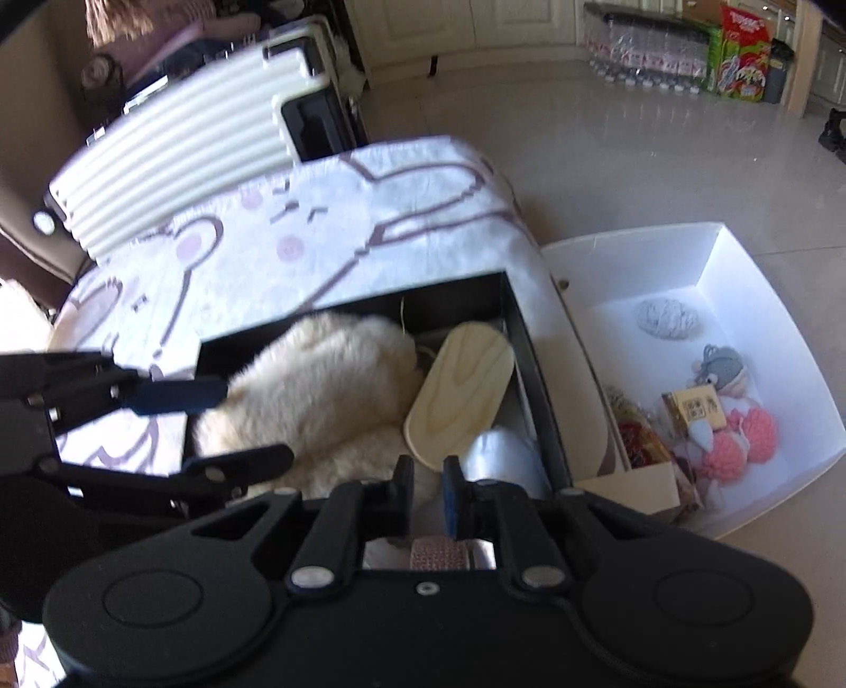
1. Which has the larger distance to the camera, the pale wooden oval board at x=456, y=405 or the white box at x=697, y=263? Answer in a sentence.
Measured from the camera, the farther of the pale wooden oval board at x=456, y=405 and the white box at x=697, y=263 is the white box.
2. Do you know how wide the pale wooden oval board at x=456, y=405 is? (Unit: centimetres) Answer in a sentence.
The real-world width of the pale wooden oval board at x=456, y=405 is close to 4.5 cm.
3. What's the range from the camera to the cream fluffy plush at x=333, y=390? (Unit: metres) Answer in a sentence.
From the lens, the cream fluffy plush at x=333, y=390 is about 0.195 m away.
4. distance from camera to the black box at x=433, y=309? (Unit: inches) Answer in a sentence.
The camera sees the black box at x=433, y=309 at a depth of 9.3 in.
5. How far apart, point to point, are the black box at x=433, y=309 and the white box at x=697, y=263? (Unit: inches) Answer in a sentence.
Going straight from the black box at x=433, y=309 to the white box at x=697, y=263 covers 16.3 in.
